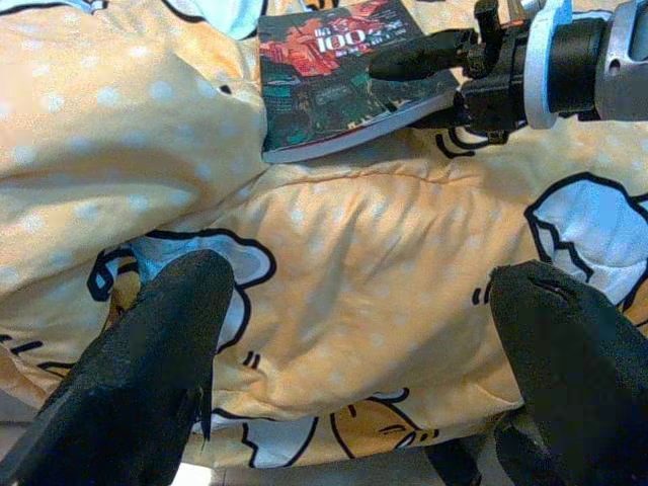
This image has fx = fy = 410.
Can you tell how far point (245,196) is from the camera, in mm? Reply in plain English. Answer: Looking through the camera, point (245,196) is about 290 mm away.
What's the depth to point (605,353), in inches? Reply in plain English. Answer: The estimated depth of point (605,353) from the camera is 2.6 in.
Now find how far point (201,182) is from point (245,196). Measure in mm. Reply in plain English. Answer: The straight-line distance between point (245,196) and point (201,182) is 39 mm.
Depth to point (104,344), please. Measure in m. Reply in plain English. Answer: In camera coordinates, point (104,344) has a depth of 0.064 m.
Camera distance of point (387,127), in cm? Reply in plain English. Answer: The depth of point (387,127) is 29.4 cm.
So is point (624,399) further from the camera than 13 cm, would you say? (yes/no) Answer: No
